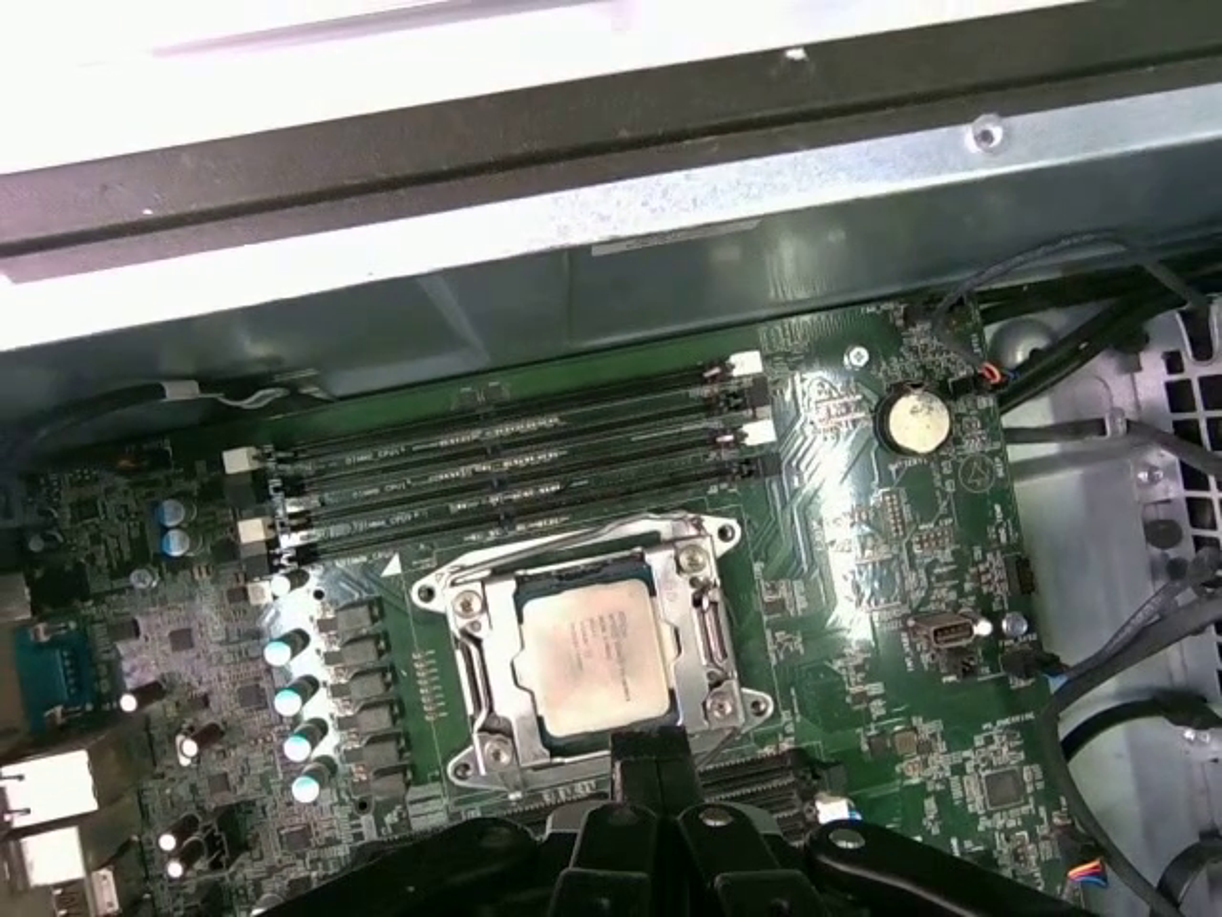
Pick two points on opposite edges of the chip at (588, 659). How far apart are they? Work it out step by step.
Physical span: about 4.5 cm
Opposite edges: (518, 677), (662, 641)
Apparent span = sqrt((662 - 518)^2 + (677 - 641)^2) = 148 px
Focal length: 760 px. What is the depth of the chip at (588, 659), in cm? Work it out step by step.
Depth = focal length * physical span / apparent span = 760 * 4.5 / 148 = 23.1 cm
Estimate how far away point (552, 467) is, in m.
0.232
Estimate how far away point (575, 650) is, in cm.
22.7
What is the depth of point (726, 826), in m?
0.109
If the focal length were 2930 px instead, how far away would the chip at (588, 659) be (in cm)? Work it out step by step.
Depth = focal length * physical span / apparent span = 2930 * 4.5 / 148 = 89.1 cm
